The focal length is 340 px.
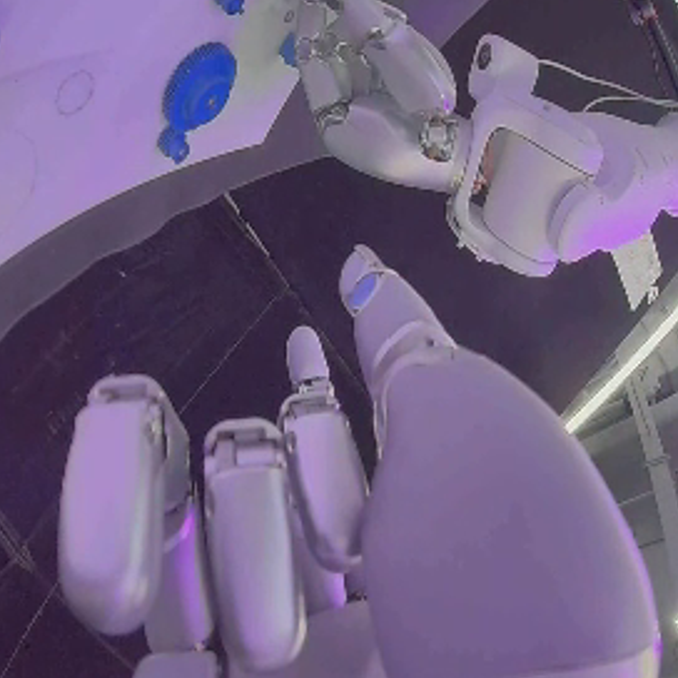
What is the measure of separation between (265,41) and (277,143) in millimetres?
203

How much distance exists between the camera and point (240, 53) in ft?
0.817

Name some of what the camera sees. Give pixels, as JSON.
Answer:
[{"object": "board", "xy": [66, 175]}]

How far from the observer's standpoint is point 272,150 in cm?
47.1

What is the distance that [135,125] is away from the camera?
8.48 inches

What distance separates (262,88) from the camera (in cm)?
32.0

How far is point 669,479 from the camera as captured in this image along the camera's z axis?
153.0cm

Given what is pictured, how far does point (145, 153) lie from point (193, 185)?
4.44 inches

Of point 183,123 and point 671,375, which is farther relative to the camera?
point 671,375

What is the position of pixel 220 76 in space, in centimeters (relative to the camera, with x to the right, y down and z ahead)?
(-9.4, -15.9, 22.7)

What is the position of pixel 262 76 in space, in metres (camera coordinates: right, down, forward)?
(-0.081, -0.208, 0.301)

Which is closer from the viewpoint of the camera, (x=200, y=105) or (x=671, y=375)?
(x=200, y=105)

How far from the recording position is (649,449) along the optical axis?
5.847ft

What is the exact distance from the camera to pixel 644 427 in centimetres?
191.2

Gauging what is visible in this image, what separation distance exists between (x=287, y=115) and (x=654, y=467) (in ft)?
9.364

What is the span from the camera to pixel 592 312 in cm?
100.3

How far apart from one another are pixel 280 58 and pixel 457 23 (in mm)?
465
